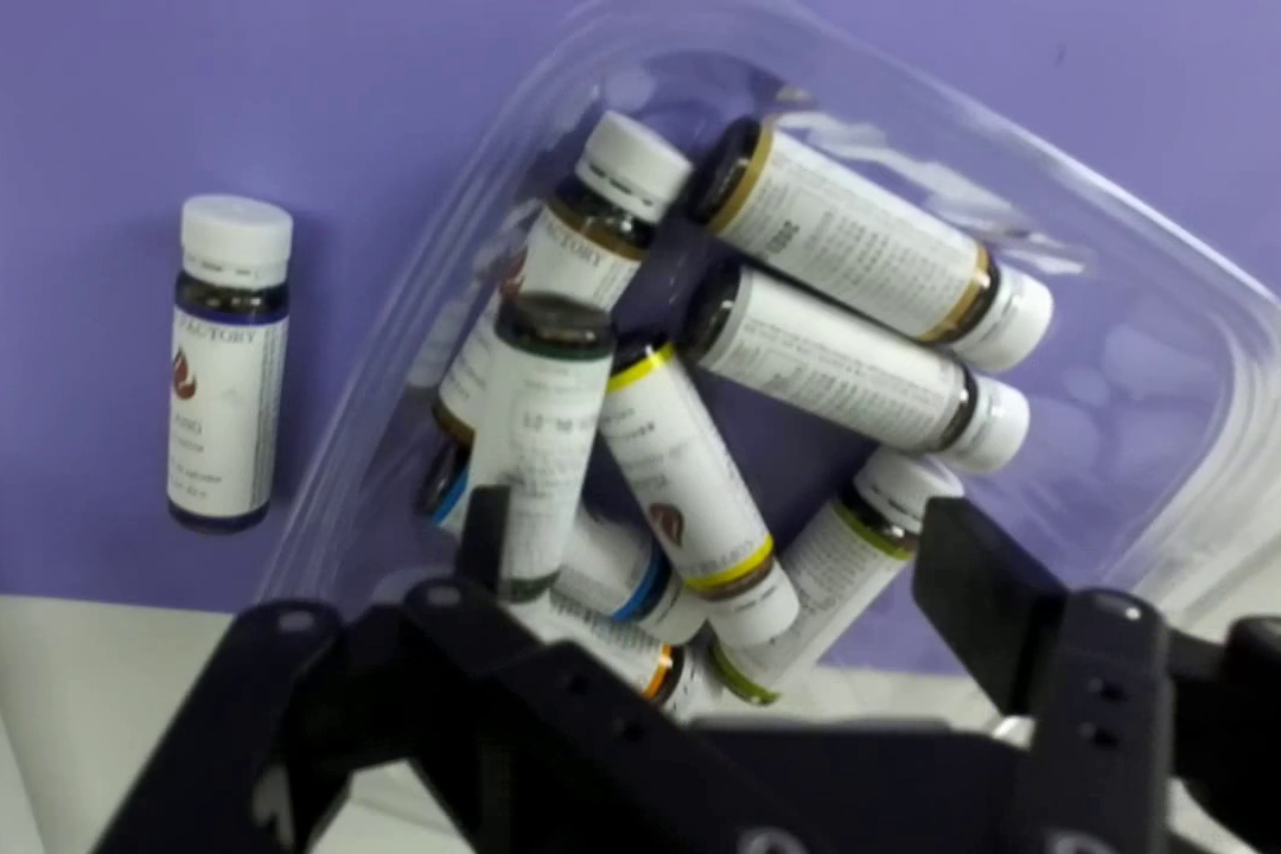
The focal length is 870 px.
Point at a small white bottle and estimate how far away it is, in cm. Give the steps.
Pixel: (847, 555)
Edges: (727, 688), (931, 460)
Apparent size = sqrt((931 - 727)**2 + (688 - 460)**2) = 306 px
Physical size ~ 8.0 cm
Distance from the camera = focal length * physical size / apparent size = 870 * 8.0 / 306 = 22.7 cm
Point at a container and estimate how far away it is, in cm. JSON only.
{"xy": [1164, 425], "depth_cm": 21.8}
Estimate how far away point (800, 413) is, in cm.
21.5
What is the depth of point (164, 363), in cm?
21.5
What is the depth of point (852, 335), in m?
0.18
